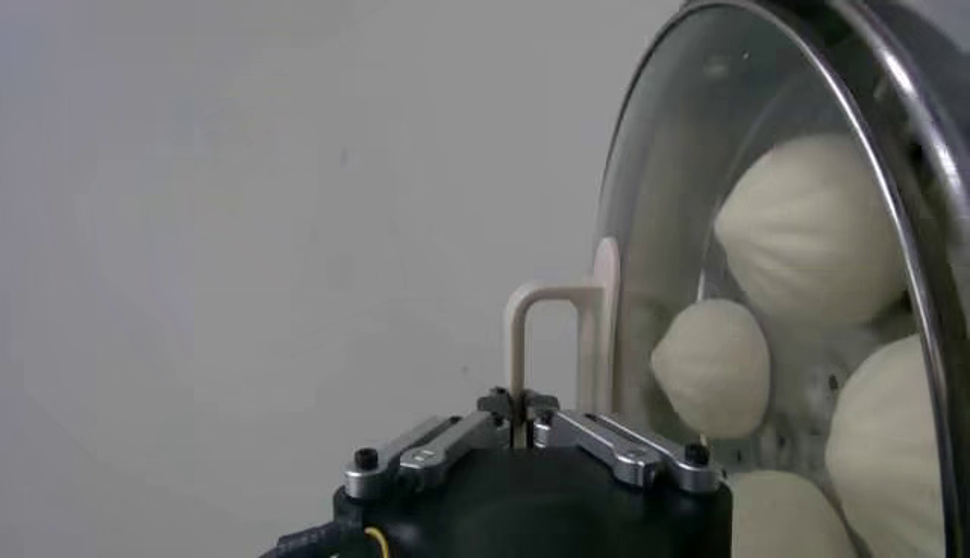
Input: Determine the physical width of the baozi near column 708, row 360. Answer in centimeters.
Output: 5.9 cm
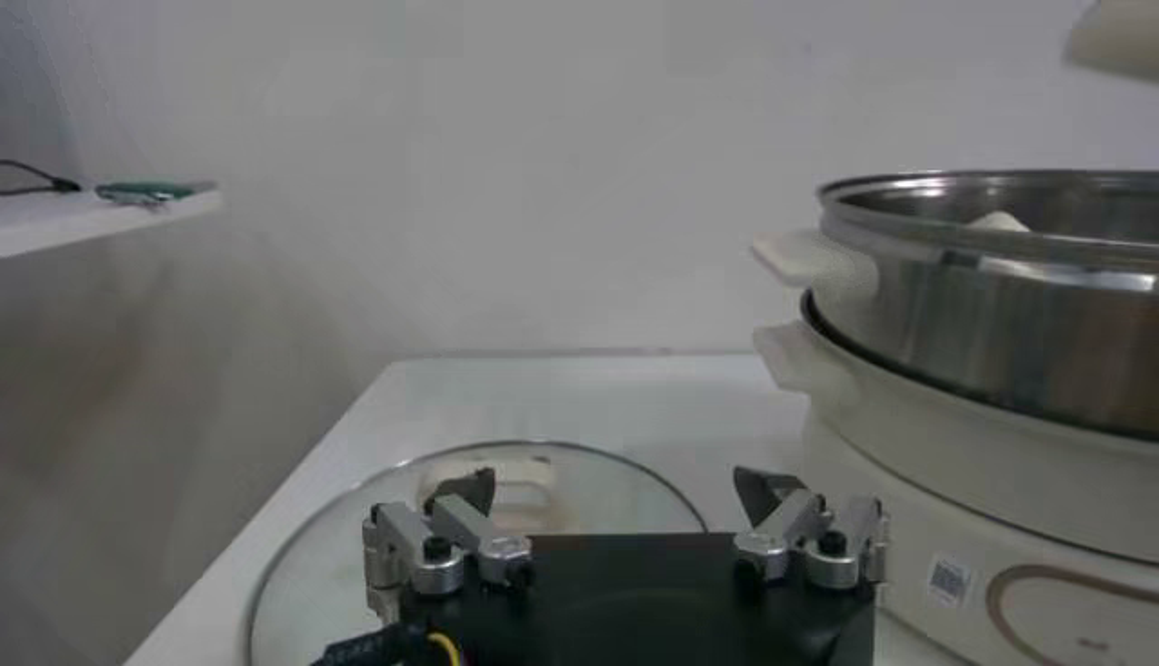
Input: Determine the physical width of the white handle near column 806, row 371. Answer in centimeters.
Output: 3.2 cm
